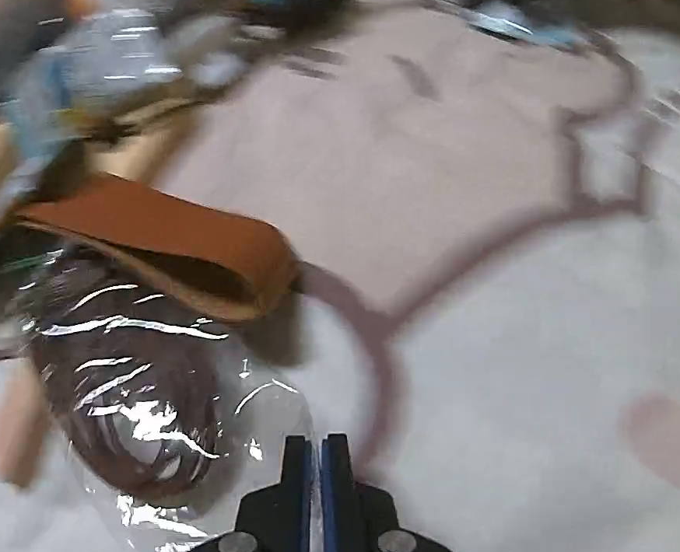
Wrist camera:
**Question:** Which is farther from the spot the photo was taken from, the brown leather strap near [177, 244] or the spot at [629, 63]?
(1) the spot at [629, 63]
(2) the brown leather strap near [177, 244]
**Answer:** 1

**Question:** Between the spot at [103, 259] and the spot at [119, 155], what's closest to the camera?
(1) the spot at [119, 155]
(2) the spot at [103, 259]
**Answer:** 2

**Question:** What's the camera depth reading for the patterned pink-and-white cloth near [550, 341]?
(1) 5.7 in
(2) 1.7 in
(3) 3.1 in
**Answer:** 1

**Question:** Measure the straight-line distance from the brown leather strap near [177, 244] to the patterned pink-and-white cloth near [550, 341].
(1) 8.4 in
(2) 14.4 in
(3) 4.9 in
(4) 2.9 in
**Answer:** 3

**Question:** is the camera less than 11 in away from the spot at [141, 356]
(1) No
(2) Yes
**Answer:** 2

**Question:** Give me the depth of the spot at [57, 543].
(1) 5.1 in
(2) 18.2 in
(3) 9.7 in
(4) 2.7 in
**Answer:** 1

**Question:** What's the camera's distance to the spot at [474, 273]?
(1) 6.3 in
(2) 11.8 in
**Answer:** 1

